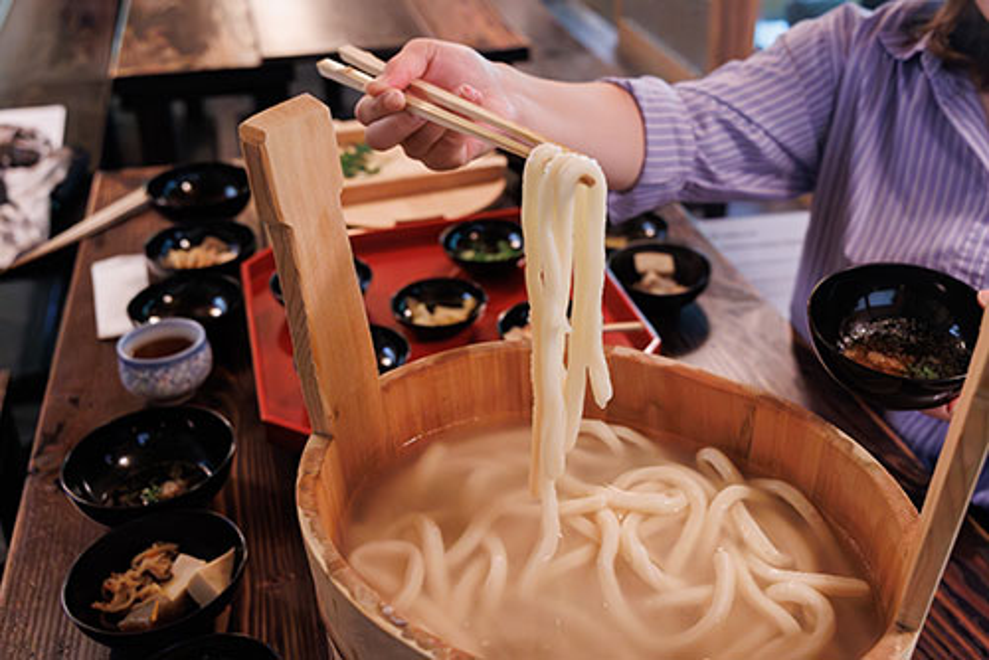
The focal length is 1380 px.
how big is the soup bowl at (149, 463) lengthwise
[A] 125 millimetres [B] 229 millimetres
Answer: [A]
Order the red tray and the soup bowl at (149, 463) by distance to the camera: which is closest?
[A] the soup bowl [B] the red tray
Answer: [A]
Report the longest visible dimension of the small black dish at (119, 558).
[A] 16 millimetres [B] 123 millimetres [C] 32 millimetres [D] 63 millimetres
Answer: [B]
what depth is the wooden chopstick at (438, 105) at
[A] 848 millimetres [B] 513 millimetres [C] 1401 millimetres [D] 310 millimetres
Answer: [A]
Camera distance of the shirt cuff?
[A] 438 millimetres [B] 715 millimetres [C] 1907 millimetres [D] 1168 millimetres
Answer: [D]
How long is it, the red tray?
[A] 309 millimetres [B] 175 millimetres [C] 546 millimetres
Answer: [A]
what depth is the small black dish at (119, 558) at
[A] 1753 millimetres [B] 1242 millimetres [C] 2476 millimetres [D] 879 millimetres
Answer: [D]
